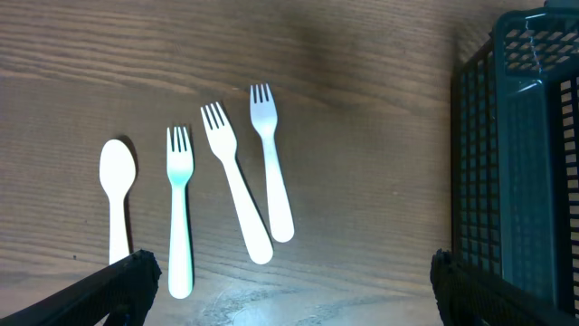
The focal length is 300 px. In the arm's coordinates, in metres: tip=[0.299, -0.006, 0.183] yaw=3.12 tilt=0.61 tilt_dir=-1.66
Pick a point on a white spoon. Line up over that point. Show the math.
White spoon: pixel (118, 163)
Going straight down, the gripper lands at: (281, 227)
Error right in the picture: about -0.159 m
Error up in the picture: about 0.059 m
Picture right, in the arm's axes = (cos(yaw), sin(yaw)) = (cos(3.12), sin(3.12)) = (-1.000, 0.022)
Picture up, in the arm's axes = (-sin(yaw), cos(yaw)) = (-0.022, -1.000)
Move = error right * picture right + error up * picture up = -0.159 * (-1.000, 0.022) + 0.059 * (-0.022, -1.000) = (0.158, -0.062) m
Target = tip + move = (0.299, -0.006) + (0.158, -0.062) = (0.457, -0.068) m
Length of the move = sqrt(0.158^2 + (-0.062)^2) = 0.170 m
Lined up to begin with (within 0.02 m)? 0.170 >= 0.02, so no
